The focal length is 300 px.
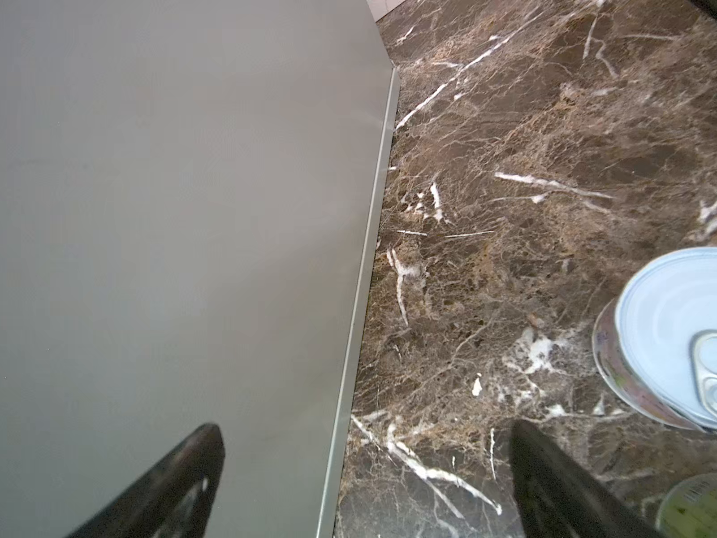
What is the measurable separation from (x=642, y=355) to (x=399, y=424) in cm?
15.5

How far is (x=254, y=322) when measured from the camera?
16.6cm

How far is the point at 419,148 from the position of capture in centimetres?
30.9

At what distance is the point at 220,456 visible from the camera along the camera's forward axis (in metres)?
0.097

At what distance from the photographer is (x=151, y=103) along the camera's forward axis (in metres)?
0.120

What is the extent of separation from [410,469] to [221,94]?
248 mm

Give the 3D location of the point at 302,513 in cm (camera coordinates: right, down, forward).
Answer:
(-3.7, 15.1, 20.1)

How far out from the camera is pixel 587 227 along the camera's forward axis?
0.699ft

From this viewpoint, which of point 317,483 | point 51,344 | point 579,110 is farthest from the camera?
point 579,110

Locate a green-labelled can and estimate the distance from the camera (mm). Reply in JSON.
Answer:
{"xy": [716, 507], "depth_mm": 124}

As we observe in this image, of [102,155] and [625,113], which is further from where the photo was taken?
[625,113]

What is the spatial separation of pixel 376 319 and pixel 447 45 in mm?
301

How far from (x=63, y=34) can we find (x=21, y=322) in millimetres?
85

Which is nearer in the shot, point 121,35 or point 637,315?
point 121,35

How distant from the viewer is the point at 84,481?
103mm

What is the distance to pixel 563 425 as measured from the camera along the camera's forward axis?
0.185m

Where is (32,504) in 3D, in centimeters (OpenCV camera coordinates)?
(-9.7, 6.5, 9.2)

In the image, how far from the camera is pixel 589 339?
0.192 metres

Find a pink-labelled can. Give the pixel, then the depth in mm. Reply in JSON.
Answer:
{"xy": [702, 345], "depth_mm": 126}
